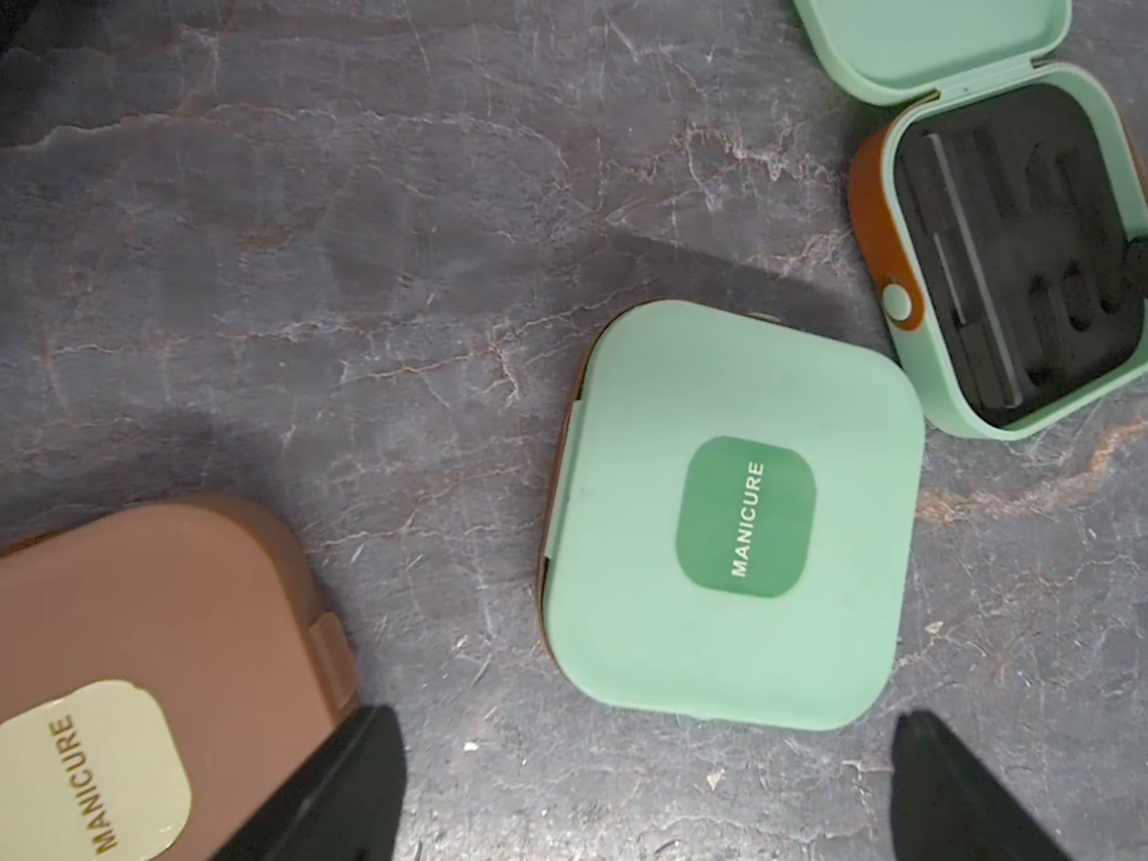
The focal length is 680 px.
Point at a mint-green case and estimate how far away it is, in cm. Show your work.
Position in the image: (729, 530)
Edges: (554, 489), (910, 541)
Span in the image = √((910 - 554)² + (541 - 489)²) = 360 px
True span ≈ 10.8 cm
Depth = focal length × true span / span in the image = 680 × 10.8 / 360 = 20.4 cm
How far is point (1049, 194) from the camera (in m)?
0.234
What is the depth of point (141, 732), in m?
0.155
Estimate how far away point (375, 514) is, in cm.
19.5
